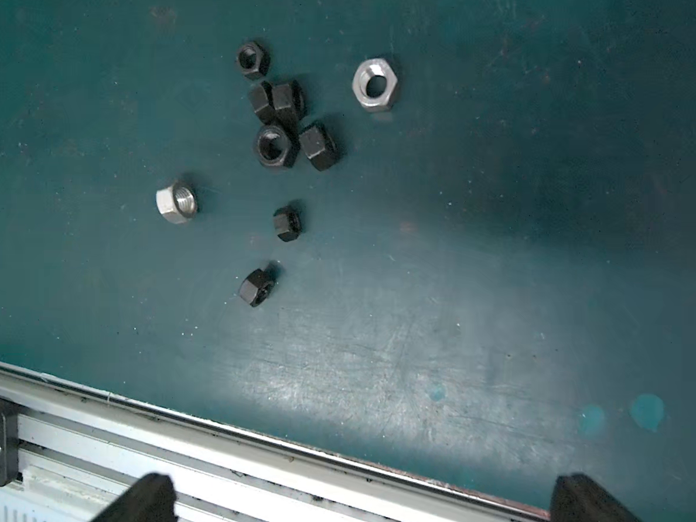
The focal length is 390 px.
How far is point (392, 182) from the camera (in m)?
0.238
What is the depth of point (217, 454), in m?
0.285
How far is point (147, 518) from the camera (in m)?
0.086
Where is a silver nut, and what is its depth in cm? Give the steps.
Pixel: (377, 101)
Edge pixels: (363, 62), (387, 109)
Size in the image = sqrt((387 - 363)^2 + (109 - 62)^2) = 53 px
Physical size: about 2.9 cm
Distance = focal length * physical size / size in the image = 390 * 2.9 / 53 = 21.3 cm
